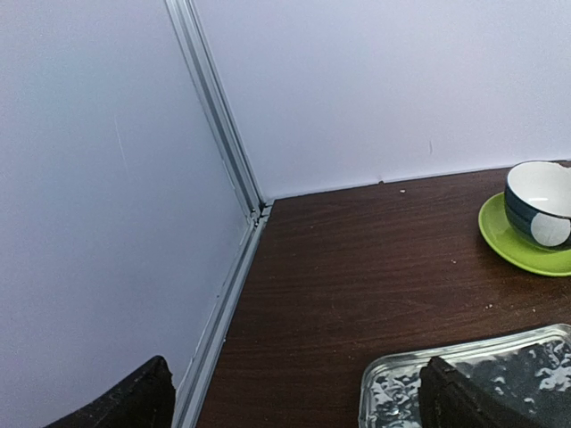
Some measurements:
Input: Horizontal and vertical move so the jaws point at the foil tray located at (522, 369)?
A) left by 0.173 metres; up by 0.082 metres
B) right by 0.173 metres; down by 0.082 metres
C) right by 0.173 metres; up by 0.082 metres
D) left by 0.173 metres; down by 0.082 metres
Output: B
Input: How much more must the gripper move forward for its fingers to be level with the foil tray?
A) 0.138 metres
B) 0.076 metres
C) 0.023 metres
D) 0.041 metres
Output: D
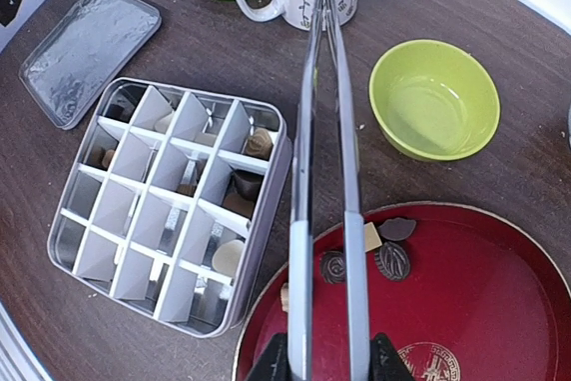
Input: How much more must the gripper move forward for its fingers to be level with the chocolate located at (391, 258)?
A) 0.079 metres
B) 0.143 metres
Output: B
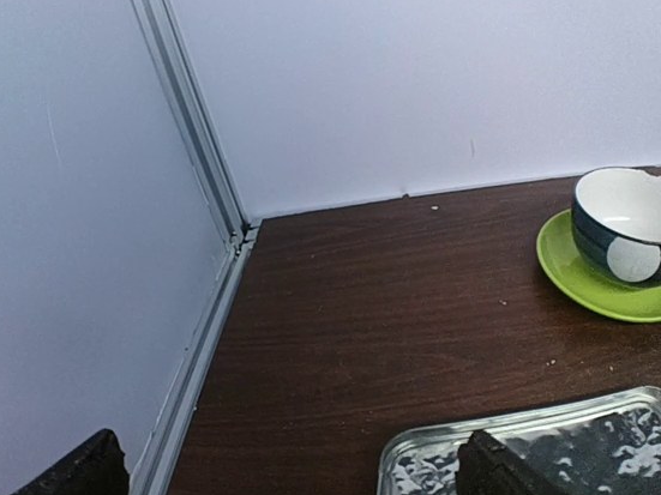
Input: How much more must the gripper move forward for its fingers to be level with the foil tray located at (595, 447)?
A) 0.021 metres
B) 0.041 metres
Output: B
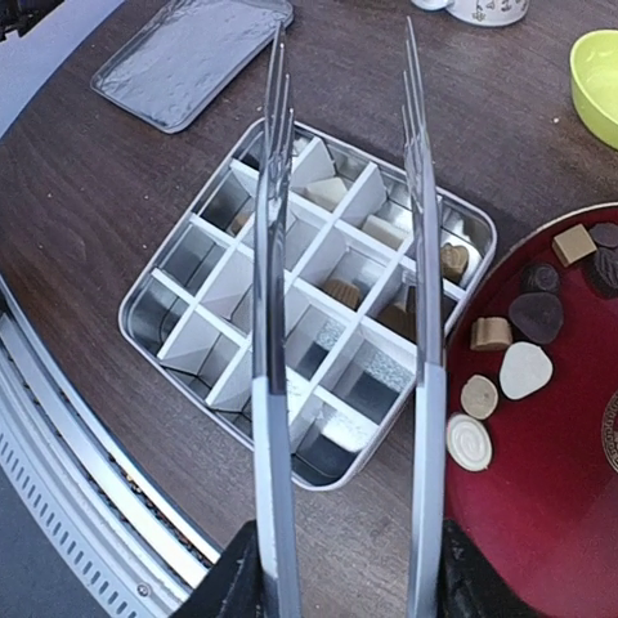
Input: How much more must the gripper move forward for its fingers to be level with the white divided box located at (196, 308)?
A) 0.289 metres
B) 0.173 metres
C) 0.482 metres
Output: B
